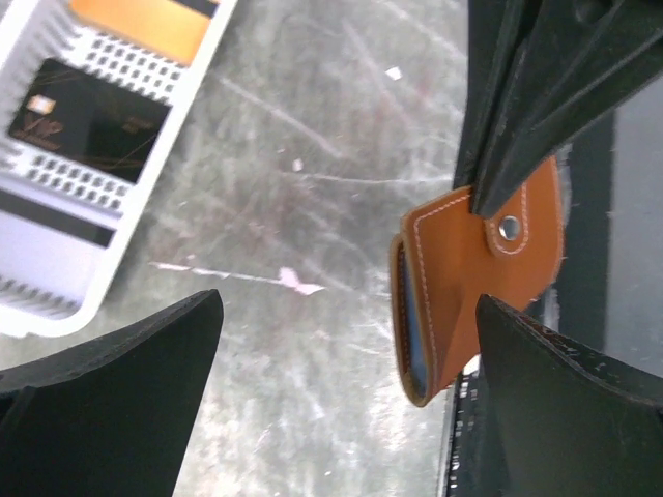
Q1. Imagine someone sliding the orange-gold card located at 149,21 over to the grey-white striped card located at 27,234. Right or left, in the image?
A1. left

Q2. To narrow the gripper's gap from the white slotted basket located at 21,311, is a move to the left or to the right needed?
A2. left

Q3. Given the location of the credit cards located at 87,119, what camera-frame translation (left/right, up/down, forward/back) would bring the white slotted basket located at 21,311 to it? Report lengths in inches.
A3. 0.4 in right / 4.5 in up / 1.6 in forward

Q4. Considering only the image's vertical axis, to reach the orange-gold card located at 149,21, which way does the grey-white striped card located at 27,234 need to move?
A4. up

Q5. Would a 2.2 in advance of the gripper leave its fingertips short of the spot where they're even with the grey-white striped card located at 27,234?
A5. yes

